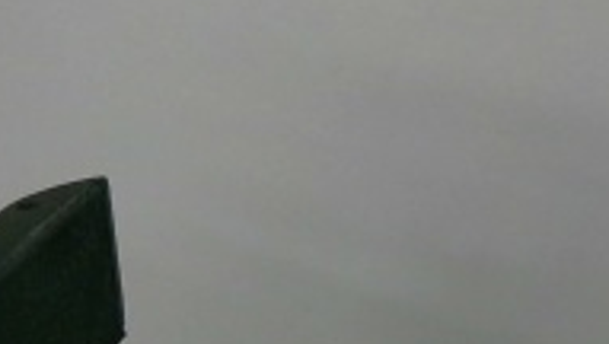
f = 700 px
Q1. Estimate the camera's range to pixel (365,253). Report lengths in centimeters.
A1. I'd say 16.7 centimeters.

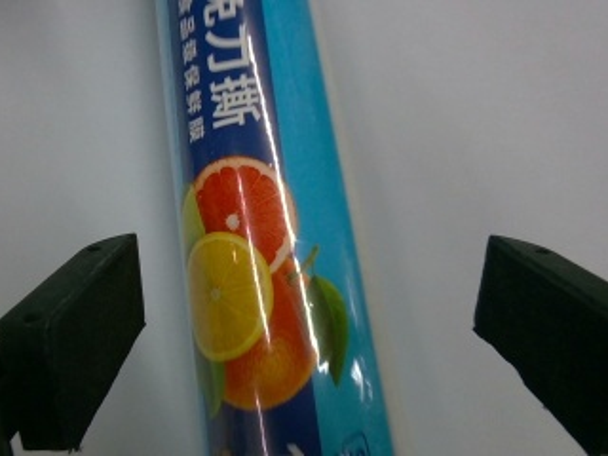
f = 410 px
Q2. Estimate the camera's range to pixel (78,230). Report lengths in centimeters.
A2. I'd say 14.5 centimeters.

